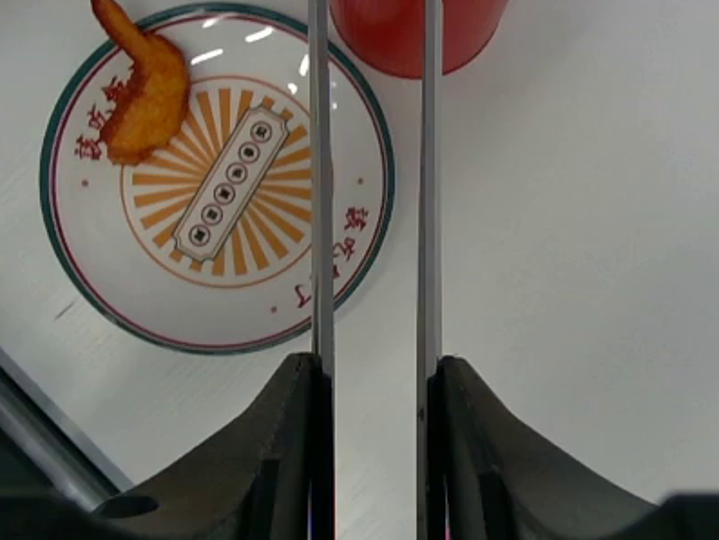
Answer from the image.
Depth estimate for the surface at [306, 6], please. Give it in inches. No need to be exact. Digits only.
17
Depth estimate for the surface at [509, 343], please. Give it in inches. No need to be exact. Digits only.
16
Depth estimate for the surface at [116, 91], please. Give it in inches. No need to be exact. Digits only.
16
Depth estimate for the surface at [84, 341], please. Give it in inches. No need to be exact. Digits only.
17
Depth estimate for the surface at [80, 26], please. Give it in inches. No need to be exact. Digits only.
17
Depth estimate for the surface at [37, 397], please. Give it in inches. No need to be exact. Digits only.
17
